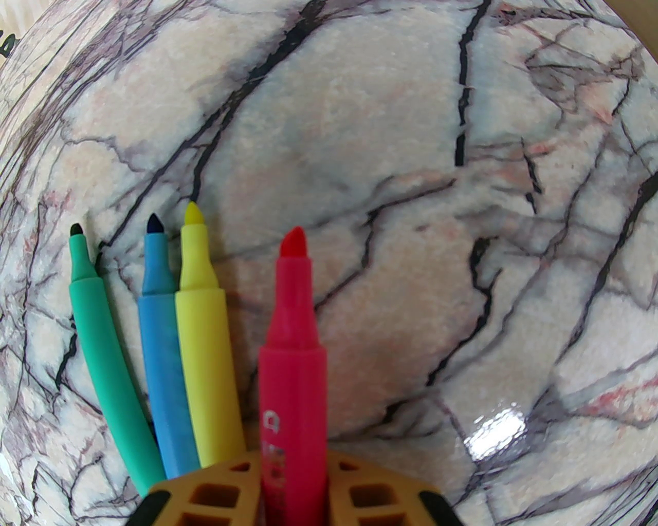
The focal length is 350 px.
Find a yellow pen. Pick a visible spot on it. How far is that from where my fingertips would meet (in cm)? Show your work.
Where the fingertips would meet: pixel (304, 437), depth: about 9.0 cm
Yellow pen: pixel (205, 350), depth: about 9.1 cm
Forward = object depth - fingertip depth = 9.1 - 9.0 = 0.1 cm
Right of the fingertips: about -2.7 cm
Down from the fingertips: about -2.6 cm
Distance = sqrt(forward^2 + right^2 + down^2) = sqrt(0.1^2 + (-2.7)^2 + (-2.6)^2) = 3.7 cm
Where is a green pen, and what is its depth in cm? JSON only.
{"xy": [102, 359], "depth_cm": 10.4}
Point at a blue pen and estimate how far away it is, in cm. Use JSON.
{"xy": [162, 359], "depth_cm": 9.5}
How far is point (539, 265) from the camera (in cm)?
8.0
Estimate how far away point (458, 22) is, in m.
0.088
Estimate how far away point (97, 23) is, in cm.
14.3
